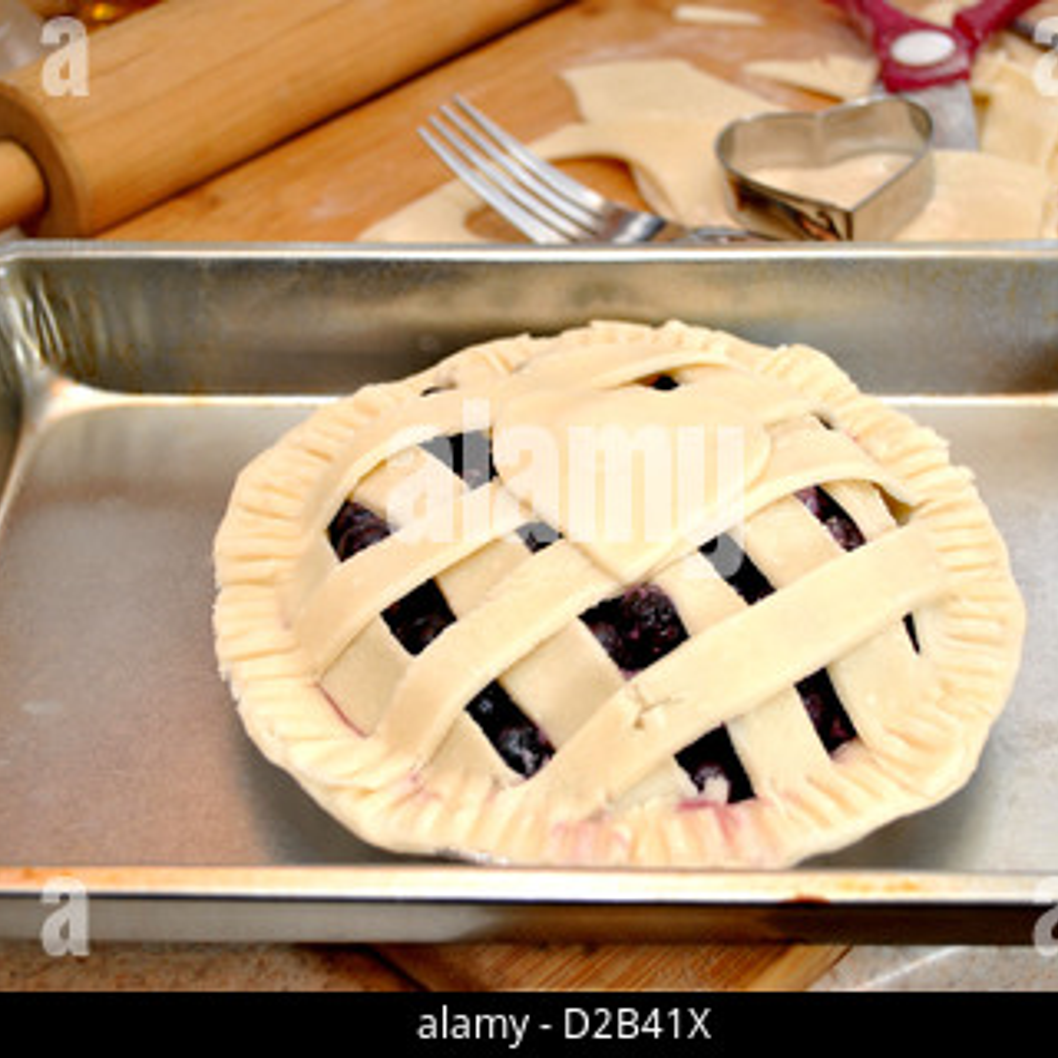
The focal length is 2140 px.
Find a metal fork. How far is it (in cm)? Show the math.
Location: (543, 186)
Endpoints: (418, 130), (745, 239)
Size in the image = √((745 - 418)² + (239 - 130)²) = 345 px
Physical size ≈ 10.0 cm
Depth = focal length · physical size / size in the image = 2140 · 10.0 / 345 = 62.0 cm
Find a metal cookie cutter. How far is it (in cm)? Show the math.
Location: (824, 153)
Endpoints: (725, 176), (930, 160)
Size in the image = √((930 - 725)² + (176 - 160)²) = 206 px
Physical size ≈ 6.0 cm
Depth = focal length · physical size / size in the image = 2140 · 6.0 / 206 = 62.3 cm
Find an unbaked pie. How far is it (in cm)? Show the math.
Location: (613, 606)
Endpoints: (223, 593), (1023, 613)
Size in the image = √((1023 - 223)² + (613 - 593)²) = 800 px
Physical size ≈ 17.9 cm
Depth = focal length · physical size / size in the image = 2140 · 17.9 / 800 = 47.9 cm
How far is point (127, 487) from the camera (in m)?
0.56
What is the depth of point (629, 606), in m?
0.47
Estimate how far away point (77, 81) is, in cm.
61.4
